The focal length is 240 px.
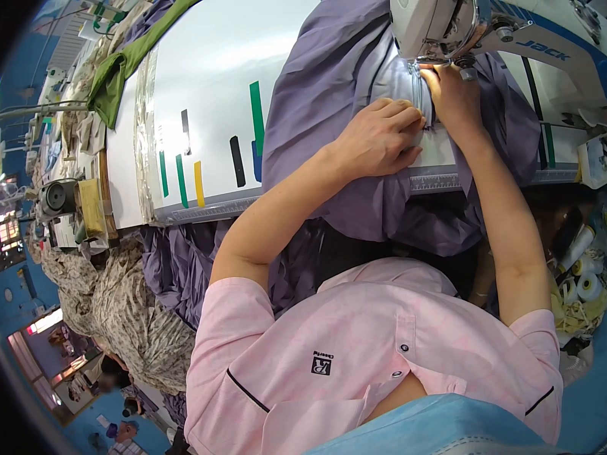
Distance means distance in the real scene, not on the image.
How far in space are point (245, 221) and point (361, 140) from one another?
0.188 m

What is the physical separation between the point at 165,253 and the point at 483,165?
2.666 feet

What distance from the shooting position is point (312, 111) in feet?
1.004

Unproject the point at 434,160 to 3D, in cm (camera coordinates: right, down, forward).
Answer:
(18.5, -9.6, 28.7)

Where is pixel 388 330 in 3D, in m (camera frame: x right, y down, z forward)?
(0.096, 0.121, 0.244)

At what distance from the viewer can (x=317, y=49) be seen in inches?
10.40

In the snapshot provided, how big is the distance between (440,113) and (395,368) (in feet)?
1.018

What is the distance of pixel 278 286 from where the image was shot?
57.3cm

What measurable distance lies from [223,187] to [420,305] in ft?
1.191

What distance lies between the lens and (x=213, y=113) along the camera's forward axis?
0.371 meters

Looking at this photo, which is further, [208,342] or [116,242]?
[116,242]

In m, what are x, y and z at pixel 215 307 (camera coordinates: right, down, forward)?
(-0.107, 0.095, 0.258)

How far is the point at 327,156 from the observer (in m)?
0.289

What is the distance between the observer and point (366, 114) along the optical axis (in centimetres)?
26.2

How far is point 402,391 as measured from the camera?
0.173 metres

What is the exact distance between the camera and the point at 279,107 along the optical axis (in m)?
0.317

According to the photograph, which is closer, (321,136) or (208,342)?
(208,342)

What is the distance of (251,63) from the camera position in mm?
325

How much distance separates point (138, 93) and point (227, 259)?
0.514m

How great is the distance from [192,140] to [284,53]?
0.756 ft

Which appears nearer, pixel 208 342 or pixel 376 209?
pixel 208 342

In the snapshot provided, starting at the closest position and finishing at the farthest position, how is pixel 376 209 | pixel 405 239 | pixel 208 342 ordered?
pixel 208 342 → pixel 376 209 → pixel 405 239

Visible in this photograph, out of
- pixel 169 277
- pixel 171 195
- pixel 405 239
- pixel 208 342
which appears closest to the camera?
pixel 208 342
